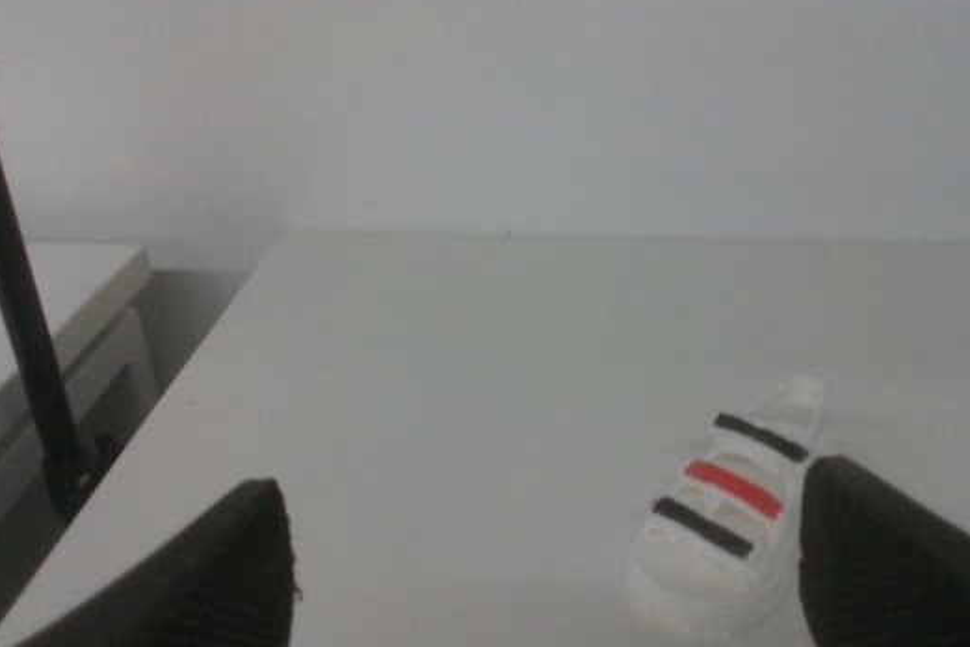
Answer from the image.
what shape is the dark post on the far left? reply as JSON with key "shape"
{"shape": "long, thin and straight"}
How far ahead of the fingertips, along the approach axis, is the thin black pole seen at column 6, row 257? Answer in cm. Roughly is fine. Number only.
32
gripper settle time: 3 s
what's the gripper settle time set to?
3 s
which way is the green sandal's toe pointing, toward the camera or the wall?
The sandal is actually white, and its wider end points toward the camera.
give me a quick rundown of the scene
A pale tabletop sits against a plain light wall, with a striped item resting on its right side. Two dark gripper fingers come in from the bottom corners. On the left there's a dark upright rod and another piece of white furniture.
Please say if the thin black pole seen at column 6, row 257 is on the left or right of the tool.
left
